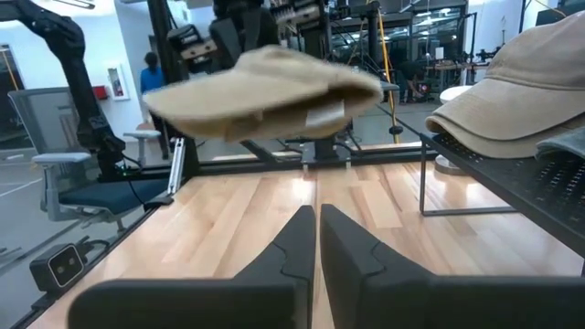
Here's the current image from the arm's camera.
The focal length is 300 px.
Question: In this picture, the beige hat at [526, 97] is left of the gripper or right?
Answer: That's right.

Question: For alignment with the tan hat at [281, 82], how should the TCP move sideways and vertically in the tool frame? Round it.
Answer: Move the gripper 0.02 m left and 0.04 m up.

Question: How far does the hand have to reach forward to get level with the tan hat at [281, 82]? Round it.
Answer: 0.11 m or so.

Question: Check the wrist cam and decide if the hand goes up or down to aim at the beige hat at [526, 97].
Answer: Up, in the image.

